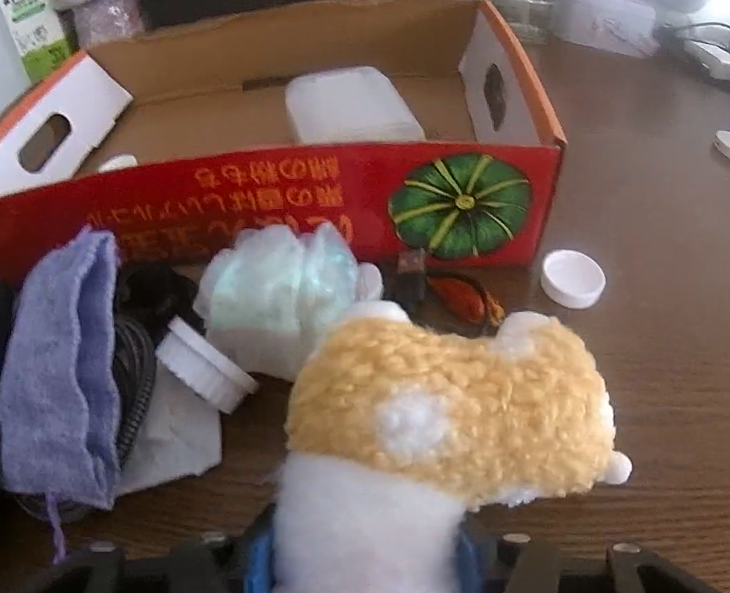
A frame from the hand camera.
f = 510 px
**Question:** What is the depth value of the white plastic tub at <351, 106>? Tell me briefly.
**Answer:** From the lens, the white plastic tub at <351, 106> is about 26.7 cm away.

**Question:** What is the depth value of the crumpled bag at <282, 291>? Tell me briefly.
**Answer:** From the lens, the crumpled bag at <282, 291> is about 16.6 cm away.

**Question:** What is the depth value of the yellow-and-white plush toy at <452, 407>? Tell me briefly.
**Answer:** From the lens, the yellow-and-white plush toy at <452, 407> is about 11.5 cm away.

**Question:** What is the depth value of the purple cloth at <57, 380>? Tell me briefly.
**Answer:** From the lens, the purple cloth at <57, 380> is about 14.0 cm away.

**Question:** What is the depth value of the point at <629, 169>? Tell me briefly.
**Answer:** From the lens, the point at <629, 169> is about 29.7 cm away.

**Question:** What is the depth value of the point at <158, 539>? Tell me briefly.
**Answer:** From the lens, the point at <158, 539> is about 16.1 cm away.

